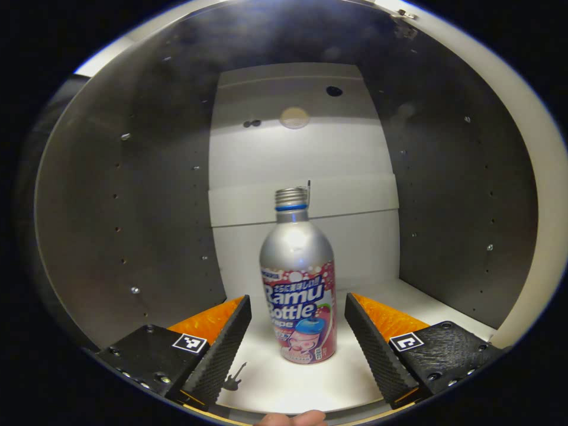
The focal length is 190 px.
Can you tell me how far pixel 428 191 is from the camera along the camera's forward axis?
0.709ft

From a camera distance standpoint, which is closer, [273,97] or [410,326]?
[410,326]

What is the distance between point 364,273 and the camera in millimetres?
307

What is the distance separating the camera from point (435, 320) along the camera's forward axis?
13.5cm

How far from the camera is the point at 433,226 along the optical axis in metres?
0.207

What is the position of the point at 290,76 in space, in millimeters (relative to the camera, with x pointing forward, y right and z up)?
(337, 4, 369)

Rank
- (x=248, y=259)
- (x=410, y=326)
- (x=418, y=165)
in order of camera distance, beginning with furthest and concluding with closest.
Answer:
1. (x=248, y=259)
2. (x=418, y=165)
3. (x=410, y=326)

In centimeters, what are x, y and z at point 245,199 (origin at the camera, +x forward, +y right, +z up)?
(32.2, -6.6, 2.6)

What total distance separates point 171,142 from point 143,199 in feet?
0.337

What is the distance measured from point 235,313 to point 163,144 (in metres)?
0.229

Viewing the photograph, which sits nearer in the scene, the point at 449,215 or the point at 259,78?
the point at 449,215

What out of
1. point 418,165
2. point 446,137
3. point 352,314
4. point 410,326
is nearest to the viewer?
point 410,326

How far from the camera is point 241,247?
12.58 inches

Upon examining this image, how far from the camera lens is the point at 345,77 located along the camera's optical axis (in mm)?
331

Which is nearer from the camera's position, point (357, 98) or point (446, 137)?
point (446, 137)

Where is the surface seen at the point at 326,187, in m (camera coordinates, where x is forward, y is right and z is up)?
(0.315, 0.072, 0.049)

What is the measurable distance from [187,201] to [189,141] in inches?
4.38

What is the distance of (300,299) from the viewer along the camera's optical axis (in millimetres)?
129

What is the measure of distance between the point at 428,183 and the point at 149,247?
367 mm

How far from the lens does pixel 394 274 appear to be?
1.003ft

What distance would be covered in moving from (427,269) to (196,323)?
12.02 inches

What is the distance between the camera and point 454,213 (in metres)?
0.162

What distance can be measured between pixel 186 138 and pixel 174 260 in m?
0.200
